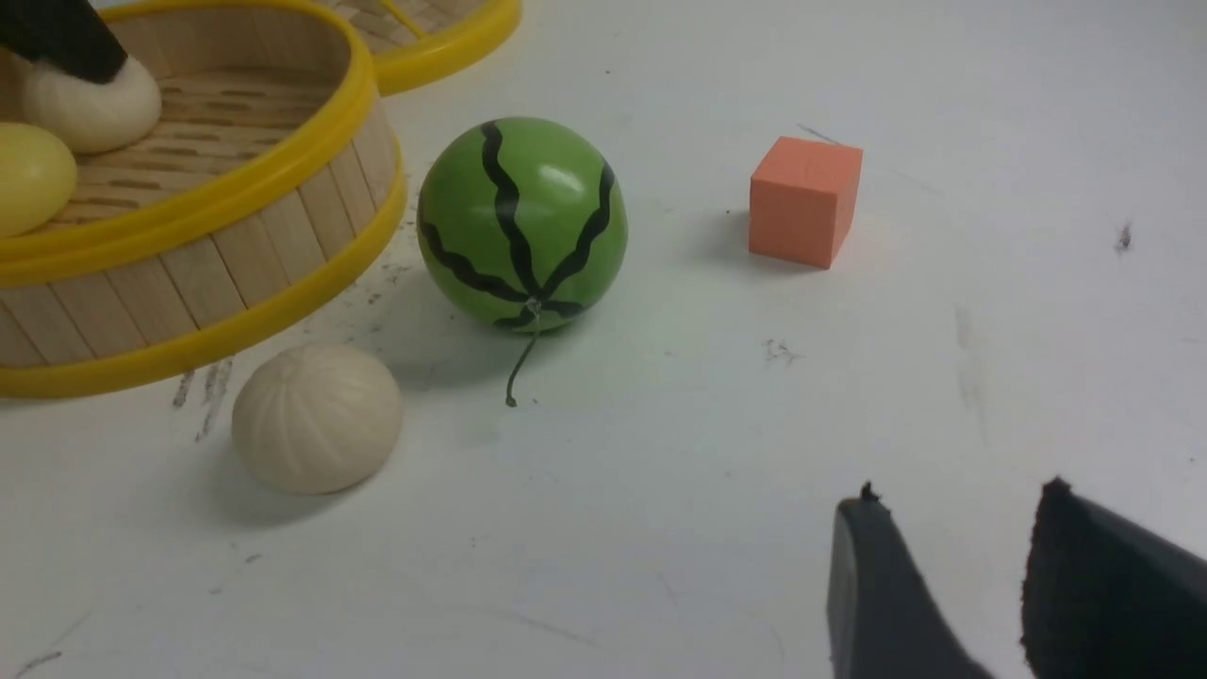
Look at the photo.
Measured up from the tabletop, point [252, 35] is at two inches.
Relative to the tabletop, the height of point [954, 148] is zero inches.
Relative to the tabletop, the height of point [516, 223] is two inches.
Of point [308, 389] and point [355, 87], point [355, 87] is higher.
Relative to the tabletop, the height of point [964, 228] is zero inches.
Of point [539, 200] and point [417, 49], point [417, 49] is lower.
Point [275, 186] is two inches above the tabletop.
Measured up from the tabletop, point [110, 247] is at two inches.
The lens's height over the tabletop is eight inches.
